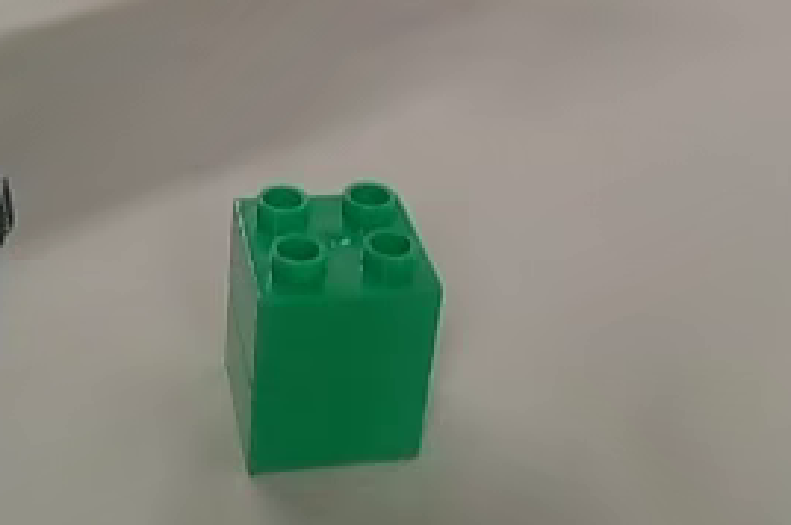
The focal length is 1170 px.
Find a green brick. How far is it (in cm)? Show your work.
Pixel: (332, 272)
Edges: (334, 196), (334, 464)
Size in the image = 464 - 196 = 268 px
Real size ≈ 4.8 cm
Depth = focal length · real size / size in the image = 1170 · 4.8 / 268 = 21.0 cm
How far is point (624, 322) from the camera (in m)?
0.250
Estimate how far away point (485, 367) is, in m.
0.235
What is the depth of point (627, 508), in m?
0.204
